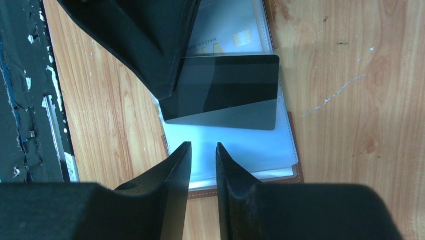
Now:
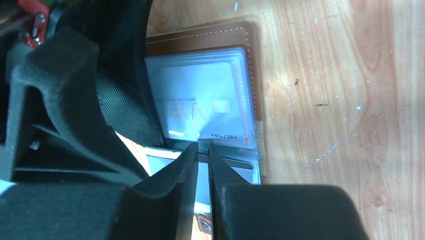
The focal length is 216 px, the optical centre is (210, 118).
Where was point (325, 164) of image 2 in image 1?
[332, 105]
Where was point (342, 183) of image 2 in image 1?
[343, 127]
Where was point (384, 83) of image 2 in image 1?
[395, 27]
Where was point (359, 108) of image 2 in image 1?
[372, 49]
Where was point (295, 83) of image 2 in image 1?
[324, 20]
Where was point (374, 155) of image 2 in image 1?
[376, 97]
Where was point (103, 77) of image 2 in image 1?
out of view
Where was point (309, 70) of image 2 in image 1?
[338, 9]
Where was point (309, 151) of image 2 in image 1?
[321, 91]
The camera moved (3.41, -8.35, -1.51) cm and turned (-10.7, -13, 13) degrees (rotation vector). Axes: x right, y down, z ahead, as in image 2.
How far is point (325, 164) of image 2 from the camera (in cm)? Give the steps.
Match in image 1: (332, 105)
Lens distortion: small
Corrected for the turn = (332, 105) rotated by (10.7, 13, -13) degrees = (402, 17)
Disparity in y = 17 - 164 = -147 px
Pixels from centre = 17 - 118 = -101 px
Depth = (focal length * move down - pixels from centre * move ahead) / disparity = (216 * (-8.35) - (-101) * (-1.51)) / (-147) = (-1803.6 - 152.51) / (-147) = -1956.11 / (-147) = 13.3 cm
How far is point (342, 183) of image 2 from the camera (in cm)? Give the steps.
Match in image 1: (343, 127)
Lens distortion: small
Corrected for the turn = (343, 127) rotated by (10.7, 13, -13) degrees = (421, 41)
Disparity in y = 41 - 183 = -142 px
Pixels from centre = 41 - 118 = -77 px
Depth = (focal length * move down - pixels from centre * move ahead) / disparity = (216 * (-8.35) - (-77) * (-1.51)) / (-142) = (-1803.6 - 116.27) / (-142) = -1919.87 / (-142) = 13.5 cm
